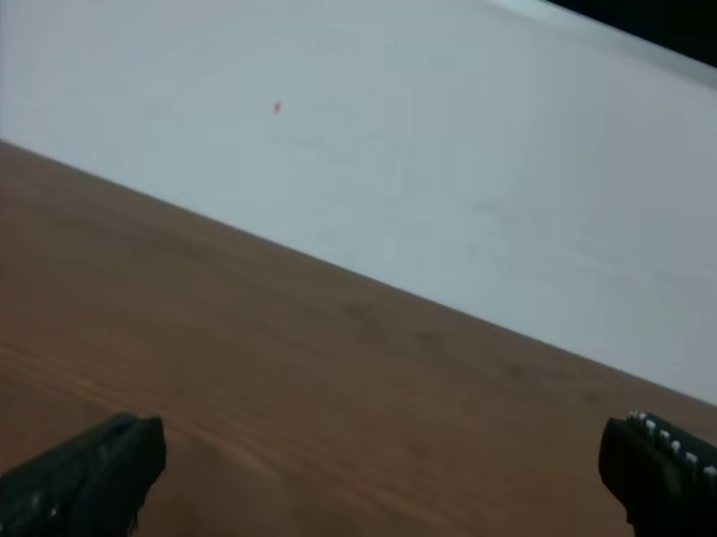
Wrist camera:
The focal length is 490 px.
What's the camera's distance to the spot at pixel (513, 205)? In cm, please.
The camera is separated from the spot at pixel (513, 205) by 57.9 centimeters.
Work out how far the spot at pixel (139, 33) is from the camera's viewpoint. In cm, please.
The spot at pixel (139, 33) has a depth from the camera of 57.9 centimeters.
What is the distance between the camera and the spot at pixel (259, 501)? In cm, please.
The distance from the camera to the spot at pixel (259, 501) is 30.5 centimeters.
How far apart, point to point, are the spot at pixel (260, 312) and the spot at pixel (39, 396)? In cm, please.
The distance of the spot at pixel (260, 312) from the spot at pixel (39, 396) is about 20.3 centimeters.
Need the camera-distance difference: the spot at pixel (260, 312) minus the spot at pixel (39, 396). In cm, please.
Along the optical axis, the spot at pixel (260, 312) is offset behind the spot at pixel (39, 396) by 16.5 centimeters.
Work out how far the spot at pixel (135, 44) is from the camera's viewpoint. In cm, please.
The range from the camera to the spot at pixel (135, 44) is 58.4 centimeters.
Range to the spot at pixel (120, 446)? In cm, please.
The range from the camera to the spot at pixel (120, 446) is 8.8 centimeters.
